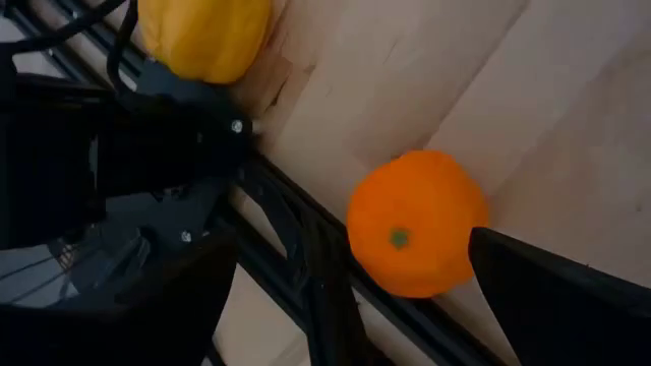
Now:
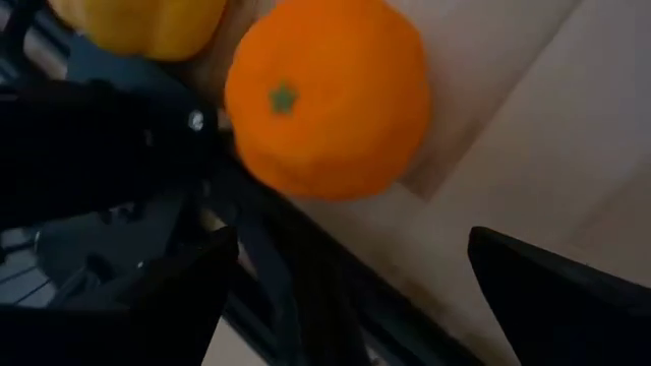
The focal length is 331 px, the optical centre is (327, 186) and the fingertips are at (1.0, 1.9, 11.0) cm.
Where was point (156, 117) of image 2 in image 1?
[205, 123]
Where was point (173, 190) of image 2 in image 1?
[214, 177]
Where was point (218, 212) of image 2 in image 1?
[248, 194]
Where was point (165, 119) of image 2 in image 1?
[212, 124]
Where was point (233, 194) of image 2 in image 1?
[259, 181]
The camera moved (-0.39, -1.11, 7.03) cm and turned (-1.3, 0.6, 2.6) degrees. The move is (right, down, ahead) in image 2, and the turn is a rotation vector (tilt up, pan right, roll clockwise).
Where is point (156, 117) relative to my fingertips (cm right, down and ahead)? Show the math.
Same point in image 1: (205, 123)
Lens distortion: small
Corrected for the turn = (205, 123) rotated by (1.3, -0.6, -2.6) degrees = (198, 121)
Parallax in x = 198 - 156 = 42 px
Pixels from centre = 198 - 327 = -129 px
Depth = (focal length * move right - pixels from centre * move ahead) / parallax = (331 * (-0.39) - (-129) * 7.03) / 42 = (-129.09 - (-906.87)) / 42 = 777.78 / 42 = 18.5 cm
Right of the camera = (x - centre x) * depth / focal length = (156 - 327) * 18.5 / 331 = -9.6 cm
Down from the camera = (y - centre y) * depth / focal length = (117 - 186) * 18.5 / 331 = -3.9 cm
Offset = (right, down, depth) - fingertips = (-9.6, -3.9, 18.5) - (1.0, 1.9, 11.0) = (-10.6, -5.8, 7.5) cm
If I closed now, would that point be between the fingertips? no
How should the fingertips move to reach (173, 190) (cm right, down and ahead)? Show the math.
Same point in image 1: (214, 177)
Lens distortion: small
Corrected for the turn = (214, 177) rotated by (1.3, -0.6, -2.6) degrees = (210, 175)
Parallax in x = 210 - 173 = 37 px
Pixels from centre = 210 - 327 = -117 px
Depth = (focal length * move right - pixels from centre * move ahead) / parallax = (331 * (-0.39) - (-117) * 7.03) / 37 = (-129.09 - (-822.51)) / 37 = 693.42 / 37 = 18.7 cm
Right of the camera: about -8.9 cm
Down from the camera: about 0.3 cm
Offset = (right, down, depth) - fingertips = (-8.9, 0.3, 18.7) - (1.0, 1.9, 11.0) = (-9.9, -1.6, 7.7) cm
If I closed now, would that point be between the fingertips? no
